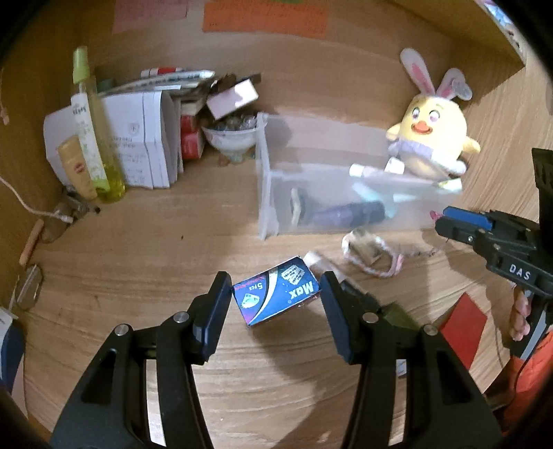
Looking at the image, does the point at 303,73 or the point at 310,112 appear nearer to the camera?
the point at 303,73

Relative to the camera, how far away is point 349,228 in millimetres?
226

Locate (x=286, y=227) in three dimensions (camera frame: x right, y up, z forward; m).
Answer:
(0.010, -0.004, 0.213)

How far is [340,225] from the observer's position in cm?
22.1

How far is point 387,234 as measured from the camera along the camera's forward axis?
236 mm

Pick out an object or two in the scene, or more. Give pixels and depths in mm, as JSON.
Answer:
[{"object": "small blue box", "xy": [277, 297], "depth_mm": 113}]

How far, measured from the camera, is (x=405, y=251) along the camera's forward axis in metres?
0.218

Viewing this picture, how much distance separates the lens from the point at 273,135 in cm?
29.2

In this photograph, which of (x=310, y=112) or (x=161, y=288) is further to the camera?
(x=310, y=112)

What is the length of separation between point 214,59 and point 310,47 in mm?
169

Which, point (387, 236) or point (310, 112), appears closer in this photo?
point (387, 236)

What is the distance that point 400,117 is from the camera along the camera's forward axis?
1.259ft

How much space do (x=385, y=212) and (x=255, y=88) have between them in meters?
0.300

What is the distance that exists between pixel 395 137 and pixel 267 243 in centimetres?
29.1

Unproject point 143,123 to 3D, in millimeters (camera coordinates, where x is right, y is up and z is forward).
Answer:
(-153, 115, 190)

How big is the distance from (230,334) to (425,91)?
0.530 m

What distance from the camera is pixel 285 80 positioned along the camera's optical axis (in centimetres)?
31.9

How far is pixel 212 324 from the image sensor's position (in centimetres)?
7.7
